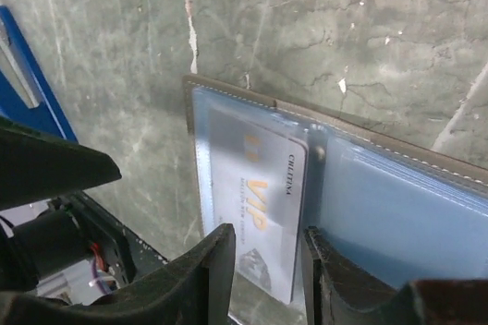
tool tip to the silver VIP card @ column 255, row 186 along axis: 2 centimeters
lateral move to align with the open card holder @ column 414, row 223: right 4 centimeters
